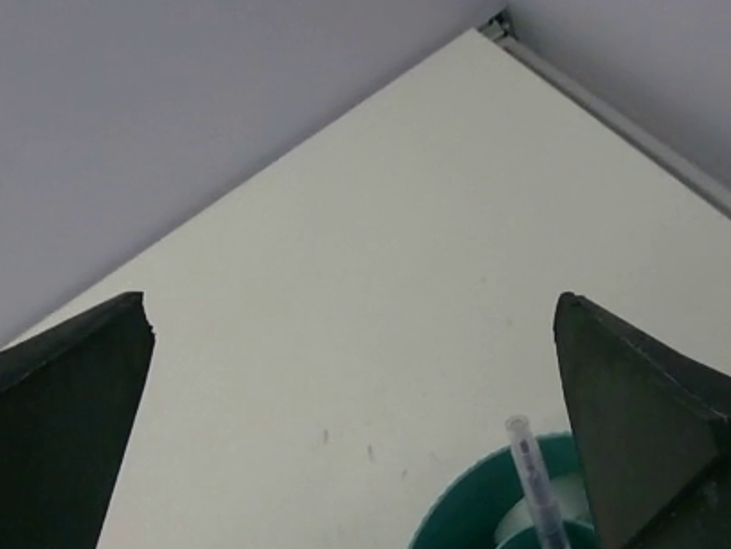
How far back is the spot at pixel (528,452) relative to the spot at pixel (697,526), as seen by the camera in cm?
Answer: Roughly 17 cm
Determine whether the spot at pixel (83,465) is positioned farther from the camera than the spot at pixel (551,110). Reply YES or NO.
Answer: NO
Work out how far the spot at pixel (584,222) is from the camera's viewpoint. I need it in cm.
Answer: Roughly 48 cm
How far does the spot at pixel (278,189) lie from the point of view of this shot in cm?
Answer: Roughly 64 cm
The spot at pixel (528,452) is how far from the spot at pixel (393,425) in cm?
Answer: Roughly 20 cm
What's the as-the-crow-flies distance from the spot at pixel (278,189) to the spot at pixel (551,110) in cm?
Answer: Roughly 25 cm
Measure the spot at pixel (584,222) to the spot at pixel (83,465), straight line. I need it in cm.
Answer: Roughly 41 cm
